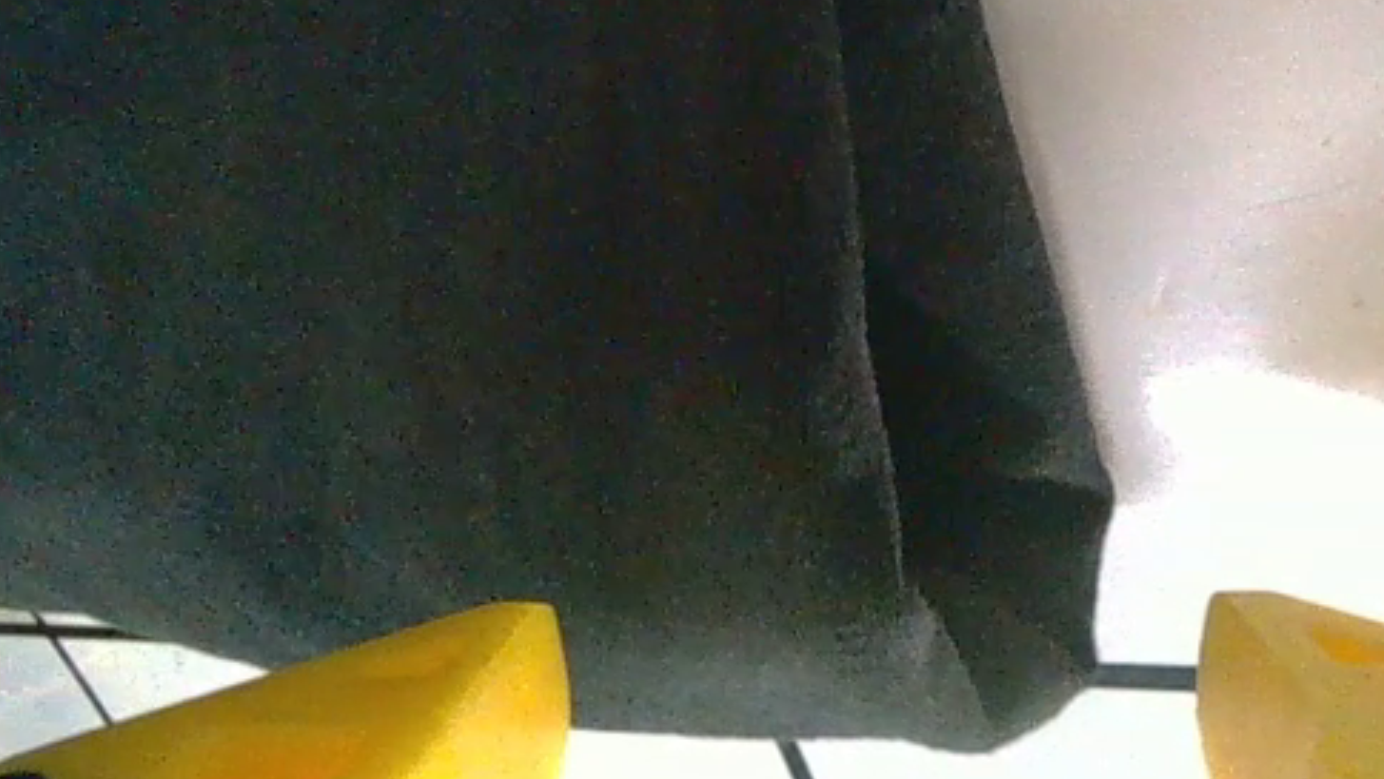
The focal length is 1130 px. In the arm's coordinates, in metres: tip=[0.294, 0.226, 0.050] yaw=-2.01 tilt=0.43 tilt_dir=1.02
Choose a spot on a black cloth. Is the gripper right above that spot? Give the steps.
Black cloth: pixel (486, 192)
Going straight down, the gripper lands at: (1000, 455)
Error right in the image ~ -0.059 m
Error up in the image ~ 0.023 m
Image right, in the arm's axes = (cos(yaw), sin(yaw)) = (cos(-2.01), sin(-2.01)) = (-0.425, -0.905)
Image up, in the arm's axes = (-sin(yaw), cos(yaw)) = (0.905, -0.425)
Move = error right * image right + error up * image up = -0.059 * (-0.425, -0.905) + 0.023 * (0.905, -0.425) = (0.046, 0.044) m
Goal = tip + move = (0.294, 0.226) + (0.046, 0.044) = (0.340, 0.270) m
Length of the move = sqrt(0.046**2 + 0.044**2) = 0.064 m
Lined up (within 0.02 m)? 0.064 >= 0.02, so no
